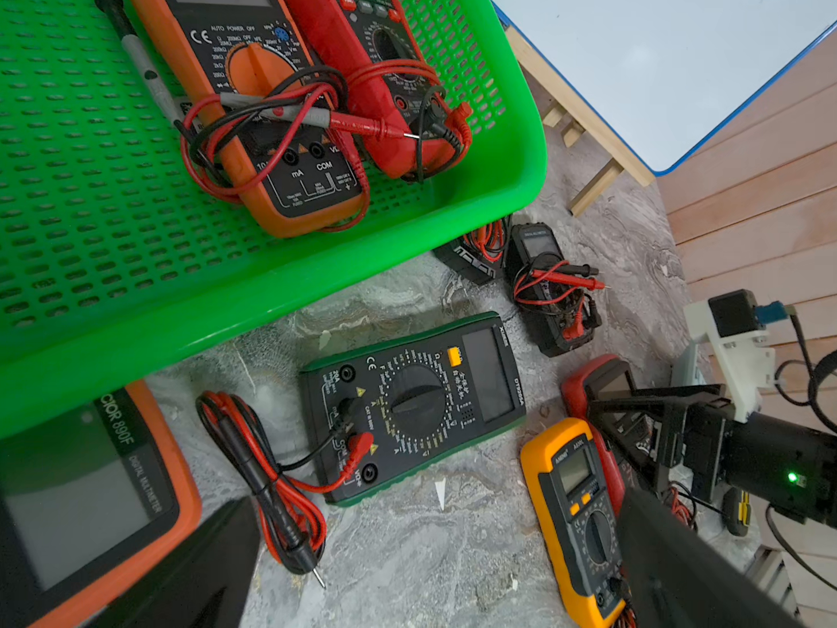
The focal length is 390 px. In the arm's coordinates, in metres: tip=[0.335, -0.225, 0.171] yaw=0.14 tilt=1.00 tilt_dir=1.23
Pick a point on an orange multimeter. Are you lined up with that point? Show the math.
Orange multimeter: at (76, 504)
Spot straight below the gripper: (287, 480)
Gap right in the picture ≈ -0.078 m
Gap up in the picture ≈ -0.004 m
Picture right, in the arm's axes = (cos(yaw), sin(yaw)) = (cos(0.14), sin(0.14)) = (0.990, 0.140)
Picture up, in the arm's axes = (-sin(yaw), cos(yaw)) = (-0.140, 0.990)
Move = gap right * picture right + gap up * picture up = -0.078 * (0.990, 0.140) + (-0.004) * (-0.140, 0.990) = (-0.077, -0.015) m
New position = tip + move = (0.335, -0.225) + (-0.077, -0.015) = (0.258, -0.240) m
Distance to move = sqrt((-0.077)^2 + (-0.015)^2) = 0.078 m
Lined up (within 0.02 m)? 0.078 >= 0.02, so no
